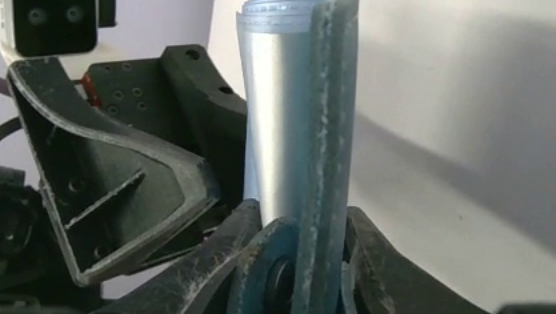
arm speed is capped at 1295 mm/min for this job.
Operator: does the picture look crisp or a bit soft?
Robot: a bit soft and grainy
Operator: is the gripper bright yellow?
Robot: no, it's black
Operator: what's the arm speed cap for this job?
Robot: 1295 mm/min
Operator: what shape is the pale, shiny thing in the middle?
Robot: it's long and narrow, with a rounded top end.
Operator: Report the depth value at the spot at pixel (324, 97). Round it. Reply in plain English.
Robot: Roughly 4 inches from the viewpoint.
